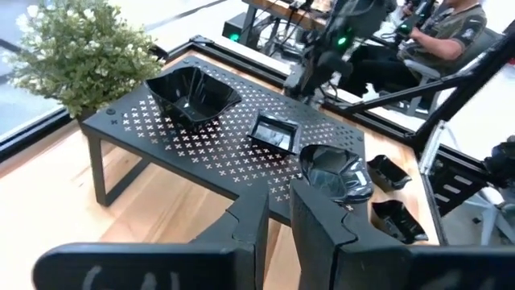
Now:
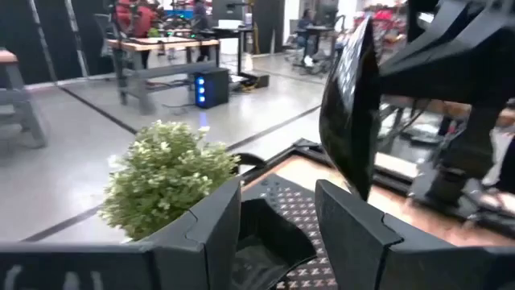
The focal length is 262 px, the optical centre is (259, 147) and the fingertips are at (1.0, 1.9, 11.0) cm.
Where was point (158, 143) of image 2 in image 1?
[81, 10]
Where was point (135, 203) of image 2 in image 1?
[67, 69]
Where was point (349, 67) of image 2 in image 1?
out of view
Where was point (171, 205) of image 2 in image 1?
[108, 73]
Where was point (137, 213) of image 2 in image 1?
[69, 80]
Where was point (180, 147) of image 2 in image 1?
[105, 17]
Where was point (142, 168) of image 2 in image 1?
[69, 35]
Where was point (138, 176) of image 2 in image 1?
[68, 42]
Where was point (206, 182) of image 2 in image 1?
[139, 54]
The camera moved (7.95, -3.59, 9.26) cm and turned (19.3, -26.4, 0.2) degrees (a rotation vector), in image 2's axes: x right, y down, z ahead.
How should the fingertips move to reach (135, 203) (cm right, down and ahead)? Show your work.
Same point in image 1: (67, 69)
Lens distortion: small
Corrected for the turn = (67, 69) rotated by (-19.3, 26.4, -0.2) degrees = (218, 167)
Disparity in x = 218 - 135 = 83 px
Pixels from centre = 218 - 259 = -41 px
Depth = (focal length × move right - pixels from centre × move ahead) / disparity = (262 × 7.95 - (-41) × 9.26) / 83 = (2082.9 - (-379.66)) / 83 = 2462.56 / 83 = 29.7 cm
Right of the camera = (x - centre x) × depth / focal length = (135 - 259) × 29.7 / 262 = -14.1 cm
Down from the camera = (y - centre y) × depth / focal length = (203 - 147) × 29.7 / 262 = 6.3 cm
Offset = (right, down, depth) - fingertips = (-14.1, 6.3, 29.7) - (1.0, 1.9, 11.0) = (-15.1, 4.4, 18.7) cm
Between the fingers? no
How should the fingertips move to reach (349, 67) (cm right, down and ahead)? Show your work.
Same point in image 1: out of view, so can't triangulate
Depth ≈ 13.2 cm
Right of the camera = (x - centre x) × depth / focal length = (349 - 259) × 13.2 / 262 = 4.5 cm
Down from the camera = (y - centre y) × depth / focal length = (67 - 147) × 13.2 / 262 = -4.0 cm
Offset = (right, down, depth) - fingertips = (4.5, -4.0, 13.2) - (1.0, 1.9, 11.0) = (3.5, -5.9, 2.2) cm
Between the fingers? no
